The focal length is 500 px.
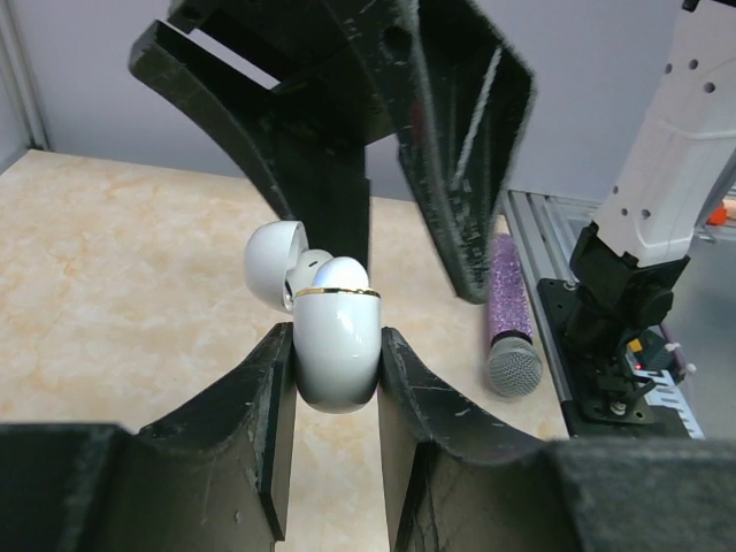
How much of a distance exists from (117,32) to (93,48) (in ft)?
0.152

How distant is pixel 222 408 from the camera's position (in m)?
0.083

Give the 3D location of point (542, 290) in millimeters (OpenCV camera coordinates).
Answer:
(208, 17, 612)

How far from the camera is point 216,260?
576 mm

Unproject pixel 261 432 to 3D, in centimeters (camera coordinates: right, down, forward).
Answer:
(-1.8, 2.6, 8.2)

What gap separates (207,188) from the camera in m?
0.687

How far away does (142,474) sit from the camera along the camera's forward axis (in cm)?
4.1

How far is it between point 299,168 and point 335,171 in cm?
1.9

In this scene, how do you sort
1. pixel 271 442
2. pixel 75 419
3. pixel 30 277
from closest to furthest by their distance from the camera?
pixel 271 442 < pixel 75 419 < pixel 30 277

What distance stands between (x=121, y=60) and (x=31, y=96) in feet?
0.514

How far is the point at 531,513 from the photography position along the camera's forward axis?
3.5 cm

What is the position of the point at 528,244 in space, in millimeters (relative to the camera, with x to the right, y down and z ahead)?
(217, -43, 694)

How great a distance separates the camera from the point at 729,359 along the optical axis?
22.73 inches

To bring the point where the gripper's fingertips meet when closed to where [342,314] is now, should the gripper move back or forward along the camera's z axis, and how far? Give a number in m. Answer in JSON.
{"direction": "back", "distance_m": 0.032}

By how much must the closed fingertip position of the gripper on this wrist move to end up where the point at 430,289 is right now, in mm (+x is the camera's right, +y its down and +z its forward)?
(83, -4, 447)

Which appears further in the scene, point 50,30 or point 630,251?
point 50,30

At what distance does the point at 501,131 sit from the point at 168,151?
713 mm

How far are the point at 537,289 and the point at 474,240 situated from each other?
1.642 ft

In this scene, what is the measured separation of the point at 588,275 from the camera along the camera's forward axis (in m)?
0.481

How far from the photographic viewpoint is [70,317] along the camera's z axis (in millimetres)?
479

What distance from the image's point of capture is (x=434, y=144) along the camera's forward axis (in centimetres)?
14.0

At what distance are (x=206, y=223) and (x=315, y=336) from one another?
55.2 cm

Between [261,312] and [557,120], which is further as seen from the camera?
[557,120]

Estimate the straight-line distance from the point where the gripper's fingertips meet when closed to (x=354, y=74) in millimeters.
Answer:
93

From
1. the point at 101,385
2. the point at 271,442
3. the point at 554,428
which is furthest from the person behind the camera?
the point at 554,428

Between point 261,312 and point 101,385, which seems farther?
point 261,312

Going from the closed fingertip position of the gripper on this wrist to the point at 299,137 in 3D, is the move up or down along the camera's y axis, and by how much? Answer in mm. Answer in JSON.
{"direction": "up", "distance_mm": 71}
